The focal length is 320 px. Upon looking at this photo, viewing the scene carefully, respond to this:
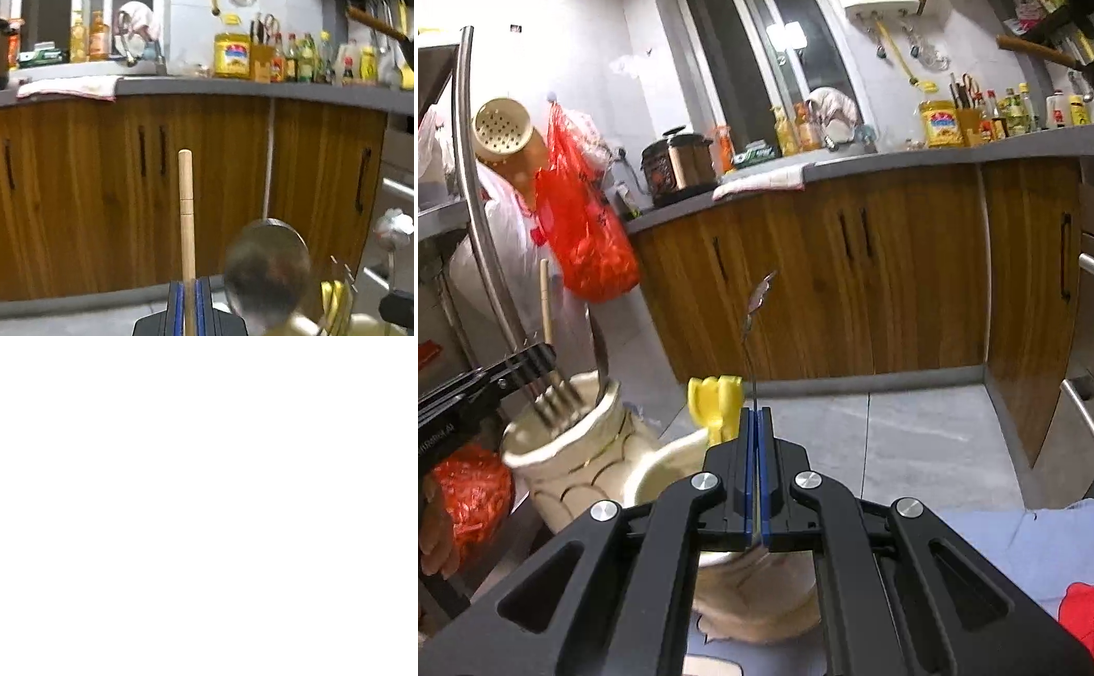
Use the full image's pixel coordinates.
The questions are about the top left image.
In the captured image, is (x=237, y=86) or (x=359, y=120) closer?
(x=359, y=120)

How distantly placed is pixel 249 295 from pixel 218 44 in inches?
54.29

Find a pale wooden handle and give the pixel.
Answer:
(185, 211)

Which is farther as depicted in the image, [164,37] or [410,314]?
[164,37]

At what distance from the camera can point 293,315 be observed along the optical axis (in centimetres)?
13.0

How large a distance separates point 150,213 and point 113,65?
2.470 ft

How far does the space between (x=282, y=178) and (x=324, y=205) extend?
0.721ft

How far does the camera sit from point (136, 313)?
104.3cm

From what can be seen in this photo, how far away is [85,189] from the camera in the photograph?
2.983ft

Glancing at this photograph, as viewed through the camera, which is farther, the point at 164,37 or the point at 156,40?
the point at 164,37

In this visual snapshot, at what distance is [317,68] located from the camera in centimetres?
128.5

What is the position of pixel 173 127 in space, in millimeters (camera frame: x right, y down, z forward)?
(-101, -122, 960)

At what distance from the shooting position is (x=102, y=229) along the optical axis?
957mm

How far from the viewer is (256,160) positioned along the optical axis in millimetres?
1087

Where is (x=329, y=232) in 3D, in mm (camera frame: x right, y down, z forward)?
(333, 167, 813)

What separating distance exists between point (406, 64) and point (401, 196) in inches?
31.84

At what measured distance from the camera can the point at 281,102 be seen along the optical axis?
1.006 metres

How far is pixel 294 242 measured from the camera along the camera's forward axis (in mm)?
134
